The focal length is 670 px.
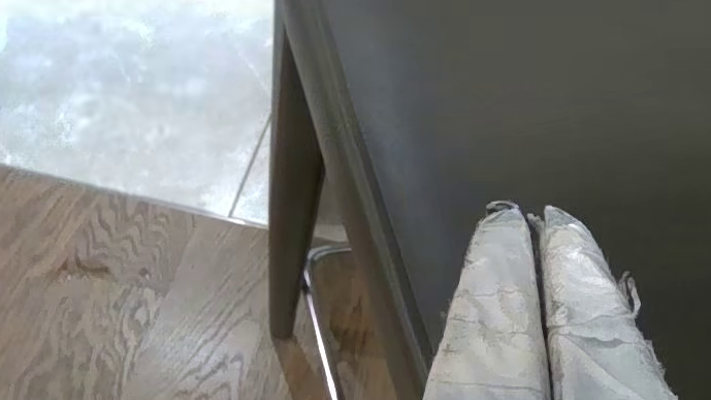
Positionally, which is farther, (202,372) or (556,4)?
(202,372)

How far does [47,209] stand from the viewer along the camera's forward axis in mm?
968

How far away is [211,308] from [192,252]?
8.8cm

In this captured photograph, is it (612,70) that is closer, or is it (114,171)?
(612,70)

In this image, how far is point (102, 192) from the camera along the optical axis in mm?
991

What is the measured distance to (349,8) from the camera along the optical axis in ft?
1.262

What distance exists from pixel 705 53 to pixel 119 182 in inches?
32.28

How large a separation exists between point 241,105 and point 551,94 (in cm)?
82.2

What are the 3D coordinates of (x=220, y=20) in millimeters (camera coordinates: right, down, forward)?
(-221, -302, 1229)

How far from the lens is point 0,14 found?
1.172 m

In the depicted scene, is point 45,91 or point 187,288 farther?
point 45,91

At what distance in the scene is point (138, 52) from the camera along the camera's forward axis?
116.0 cm

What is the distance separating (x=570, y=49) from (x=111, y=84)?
88.6 centimetres

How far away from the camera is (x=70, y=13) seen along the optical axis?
119.1 centimetres

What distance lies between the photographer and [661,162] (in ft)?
1.056

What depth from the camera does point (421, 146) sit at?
0.324 meters

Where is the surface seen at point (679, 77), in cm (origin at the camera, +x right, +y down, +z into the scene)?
(18.5, -7.1, 36.7)
